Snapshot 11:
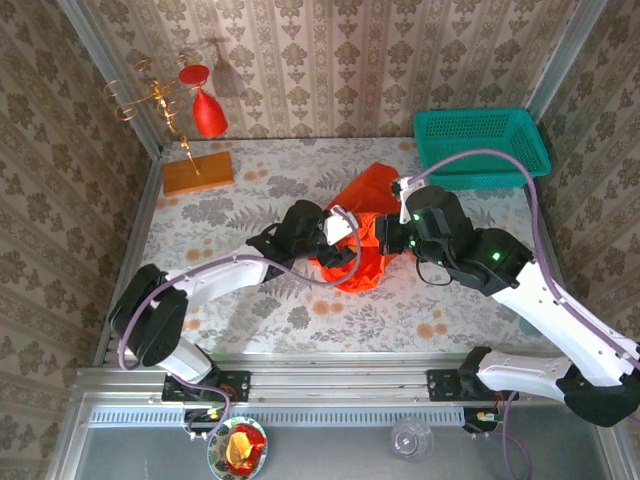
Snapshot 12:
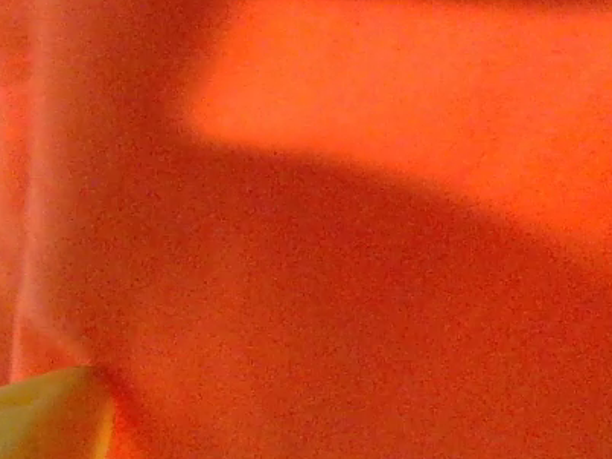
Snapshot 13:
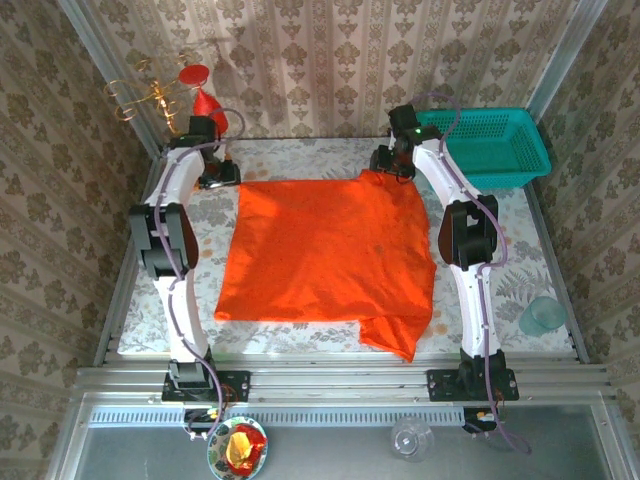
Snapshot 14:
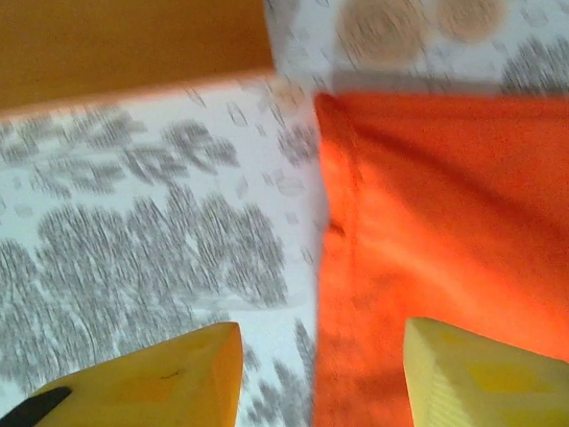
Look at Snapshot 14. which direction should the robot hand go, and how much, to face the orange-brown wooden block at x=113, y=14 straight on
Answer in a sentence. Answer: The sideways and vertical offset from the gripper's axis to the orange-brown wooden block at x=113, y=14 is 7.9 centimeters to the left and 6.6 centimeters up.
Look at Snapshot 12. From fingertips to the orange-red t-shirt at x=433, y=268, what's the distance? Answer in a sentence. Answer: Measured at the fingertips, my distance to the orange-red t-shirt at x=433, y=268 is 2.6 centimeters.
